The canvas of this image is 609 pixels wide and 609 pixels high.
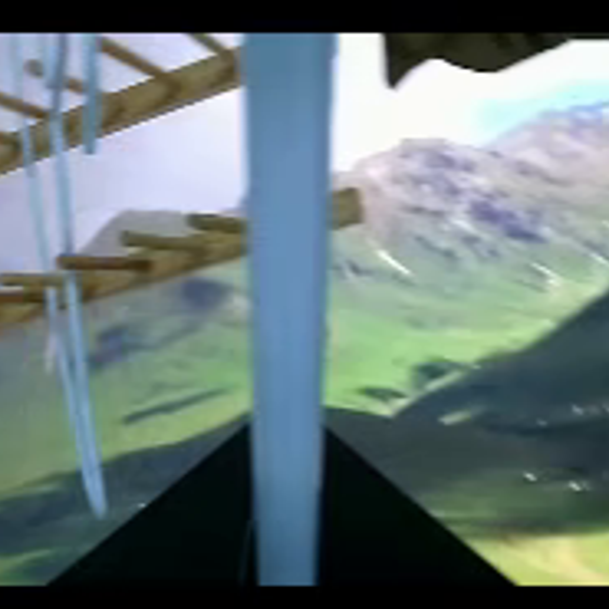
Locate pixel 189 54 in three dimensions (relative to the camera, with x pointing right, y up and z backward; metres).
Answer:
(-0.070, 0.152, -0.481)

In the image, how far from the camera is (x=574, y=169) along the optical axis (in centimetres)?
39.8

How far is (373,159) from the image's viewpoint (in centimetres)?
43.5

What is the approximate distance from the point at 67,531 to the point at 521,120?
37.3 cm

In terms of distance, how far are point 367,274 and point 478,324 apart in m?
0.07

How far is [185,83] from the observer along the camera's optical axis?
476 mm

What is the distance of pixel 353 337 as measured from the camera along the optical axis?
1.441ft

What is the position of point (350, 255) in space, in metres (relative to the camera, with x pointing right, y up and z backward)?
(0.025, 0.027, -0.440)

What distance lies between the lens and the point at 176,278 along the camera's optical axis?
1.574 ft

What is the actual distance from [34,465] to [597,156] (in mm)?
389

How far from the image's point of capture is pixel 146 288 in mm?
487

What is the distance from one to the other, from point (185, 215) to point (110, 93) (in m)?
0.10

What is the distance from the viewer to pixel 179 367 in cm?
48.0

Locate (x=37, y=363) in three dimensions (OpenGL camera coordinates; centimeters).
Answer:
(-17.7, -3.9, -51.6)

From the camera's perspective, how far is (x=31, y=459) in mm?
519

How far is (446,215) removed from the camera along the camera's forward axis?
421mm

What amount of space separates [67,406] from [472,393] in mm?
260

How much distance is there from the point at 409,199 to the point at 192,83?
0.15 meters
